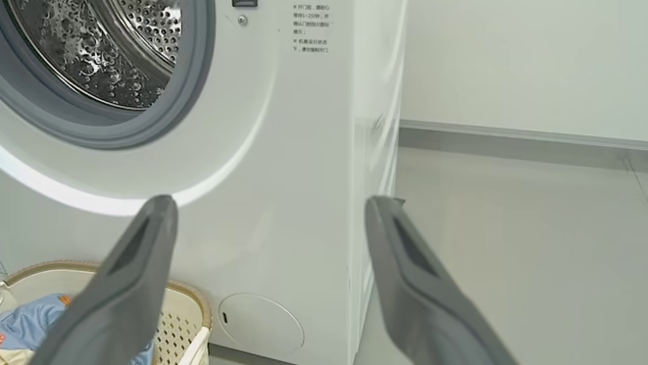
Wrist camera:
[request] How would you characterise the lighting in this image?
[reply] The scene is brightly and fairly evenly lit.
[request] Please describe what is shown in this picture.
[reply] The picture shows a white front-loading washing machine with its drum visible, a laundry basket containing fabric at the lower left, and two grey gripper fingers in the foreground.
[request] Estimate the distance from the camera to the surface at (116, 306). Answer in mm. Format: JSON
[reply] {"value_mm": 76}
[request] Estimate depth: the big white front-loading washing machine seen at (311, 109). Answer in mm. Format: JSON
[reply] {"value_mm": 415}
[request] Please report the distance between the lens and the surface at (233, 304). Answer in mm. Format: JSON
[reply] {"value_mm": 553}
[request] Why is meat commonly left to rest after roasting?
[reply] Resting allows the meat to retain more of its juices when it is carved.
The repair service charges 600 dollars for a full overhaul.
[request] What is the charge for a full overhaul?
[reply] The charge is 600 dollars.
